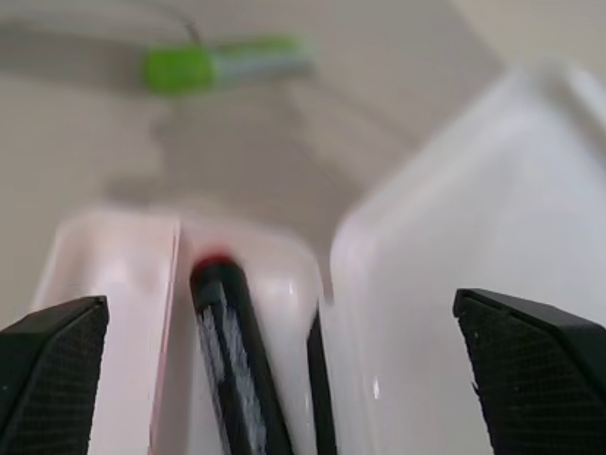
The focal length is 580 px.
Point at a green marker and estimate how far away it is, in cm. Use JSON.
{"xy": [176, 69], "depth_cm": 30.2}
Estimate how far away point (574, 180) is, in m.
0.139
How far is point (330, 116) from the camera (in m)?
0.334
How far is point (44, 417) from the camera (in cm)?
7.2
